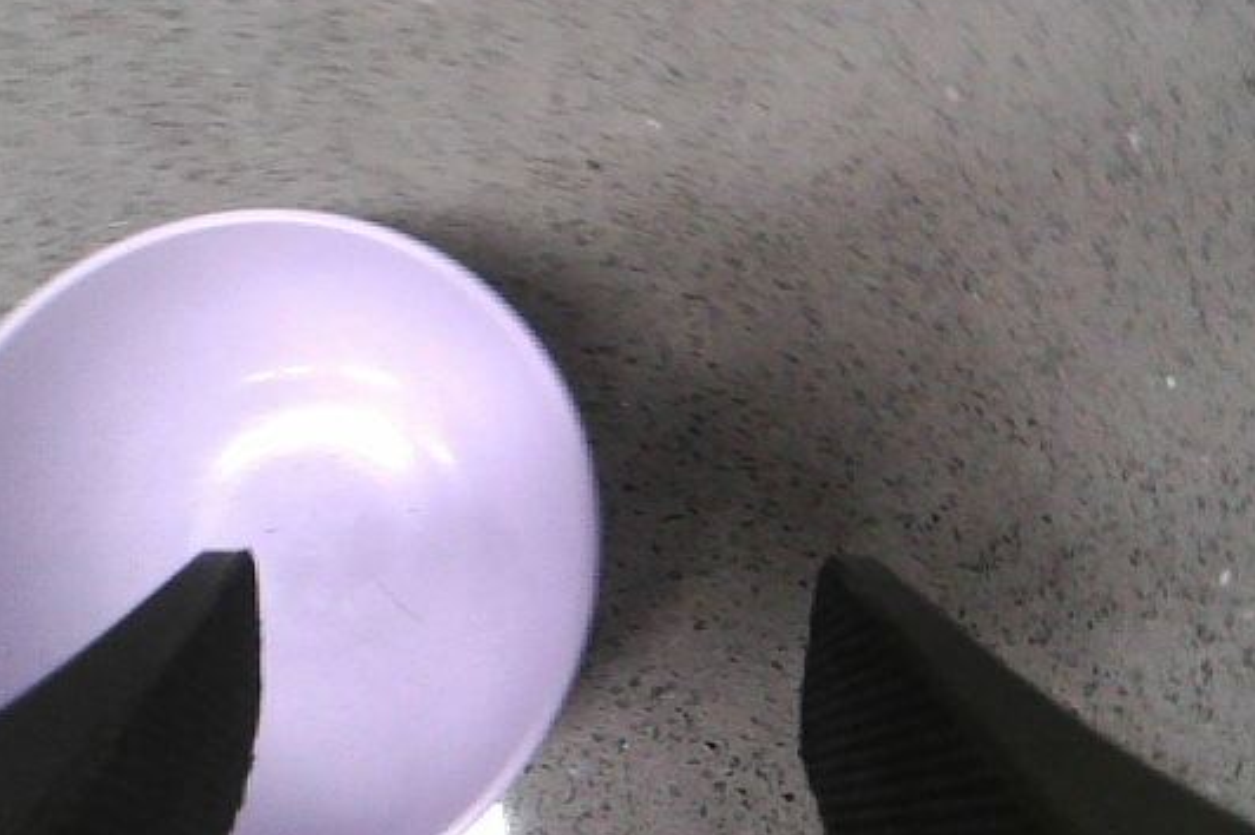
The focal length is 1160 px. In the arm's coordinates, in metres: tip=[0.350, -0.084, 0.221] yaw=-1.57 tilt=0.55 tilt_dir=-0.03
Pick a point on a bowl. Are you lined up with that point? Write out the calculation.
Bowl: at (288, 385)
Spot straight below the gripper: (513, 597)
Gap right in the picture ≈ -0.053 m
Gap up in the picture ≈ 0.048 m
Picture right, in the arm's axes = (cos(yaw), sin(yaw)) = (cos(-1.57), sin(-1.57)) = (0.001, -1.000)
Picture up, in the arm's axes = (-sin(yaw), cos(yaw)) = (1.000, 0.001)
Move = gap right × picture right + gap up × picture up = -0.053 × (0.001, -1.000) + 0.048 × (1.000, 0.001) = (0.048, 0.053) m
Target = tip + move = (0.350, -0.084) + (0.048, 0.053) = (0.398, -0.031) m
Length of the move = √(0.048² + 0.053²) = 0.072 m
Lined up (within 0.02 m)? 0.072 ≥ 0.02, so no
